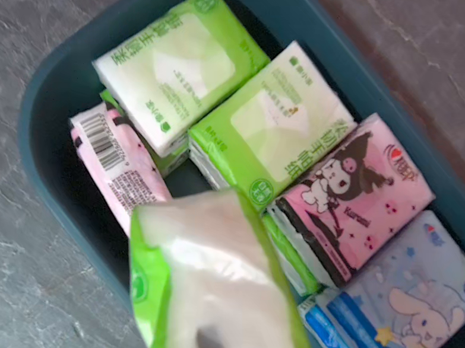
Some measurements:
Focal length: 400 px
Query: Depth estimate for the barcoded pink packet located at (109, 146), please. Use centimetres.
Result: 19.3 cm
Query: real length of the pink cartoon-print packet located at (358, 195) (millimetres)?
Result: 73 mm
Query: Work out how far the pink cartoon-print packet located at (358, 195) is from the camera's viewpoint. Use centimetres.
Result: 20.5 cm
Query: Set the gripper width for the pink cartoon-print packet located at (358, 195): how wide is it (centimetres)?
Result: 5.2 cm
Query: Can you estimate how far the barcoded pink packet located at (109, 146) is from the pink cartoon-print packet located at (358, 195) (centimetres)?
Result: 12.6 cm
